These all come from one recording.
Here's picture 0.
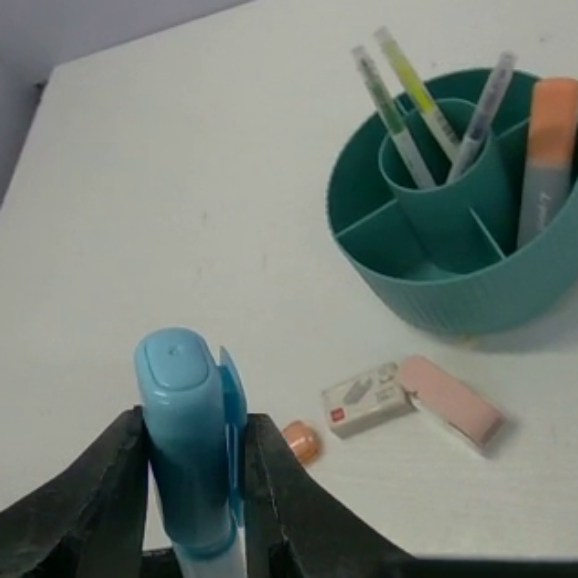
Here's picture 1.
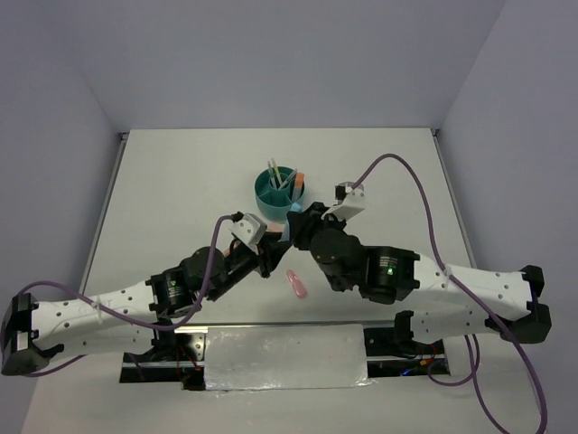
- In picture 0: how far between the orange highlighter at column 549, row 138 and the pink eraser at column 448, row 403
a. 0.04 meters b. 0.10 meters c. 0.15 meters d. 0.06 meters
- c. 0.15 meters
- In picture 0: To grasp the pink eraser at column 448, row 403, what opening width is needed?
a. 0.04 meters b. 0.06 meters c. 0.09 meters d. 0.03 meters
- d. 0.03 meters
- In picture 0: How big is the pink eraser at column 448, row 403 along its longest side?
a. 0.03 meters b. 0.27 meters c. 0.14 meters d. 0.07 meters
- d. 0.07 meters
